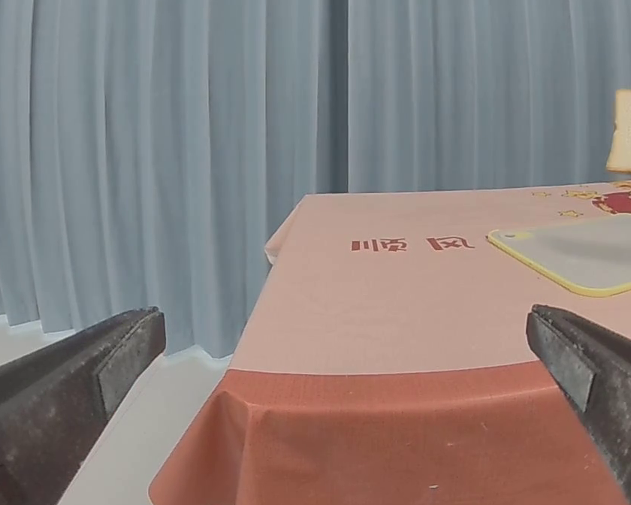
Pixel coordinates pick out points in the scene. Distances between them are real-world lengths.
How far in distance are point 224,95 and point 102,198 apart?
0.602m

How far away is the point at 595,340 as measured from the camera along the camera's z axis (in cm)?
7.9

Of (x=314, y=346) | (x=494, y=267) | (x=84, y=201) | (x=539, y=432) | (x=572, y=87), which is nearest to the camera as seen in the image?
(x=539, y=432)

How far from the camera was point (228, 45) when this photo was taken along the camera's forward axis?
1140mm

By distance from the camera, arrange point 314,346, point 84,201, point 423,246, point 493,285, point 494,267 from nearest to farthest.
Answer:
point 314,346
point 493,285
point 494,267
point 423,246
point 84,201

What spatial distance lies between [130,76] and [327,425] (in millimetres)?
1379

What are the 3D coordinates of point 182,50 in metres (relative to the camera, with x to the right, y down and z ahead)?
(-0.467, -0.661, 1.172)

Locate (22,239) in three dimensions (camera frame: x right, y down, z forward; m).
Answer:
(-1.216, 0.023, 1.446)

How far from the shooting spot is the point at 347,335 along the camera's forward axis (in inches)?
11.23

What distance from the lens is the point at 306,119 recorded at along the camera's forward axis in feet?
3.848

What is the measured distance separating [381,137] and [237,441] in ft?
3.670

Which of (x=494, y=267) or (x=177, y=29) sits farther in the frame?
(x=177, y=29)

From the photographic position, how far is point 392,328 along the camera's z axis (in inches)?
11.42

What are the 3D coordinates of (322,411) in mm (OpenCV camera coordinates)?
(3, 86, 215)

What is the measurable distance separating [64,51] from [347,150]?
112.2 centimetres

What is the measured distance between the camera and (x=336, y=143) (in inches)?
48.28

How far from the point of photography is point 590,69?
3.547 feet

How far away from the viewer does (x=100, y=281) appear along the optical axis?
1.473 m

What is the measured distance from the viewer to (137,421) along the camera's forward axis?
117.0 cm

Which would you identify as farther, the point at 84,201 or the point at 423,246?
the point at 84,201

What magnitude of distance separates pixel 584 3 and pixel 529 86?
399 mm

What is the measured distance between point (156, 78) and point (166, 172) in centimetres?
33.0
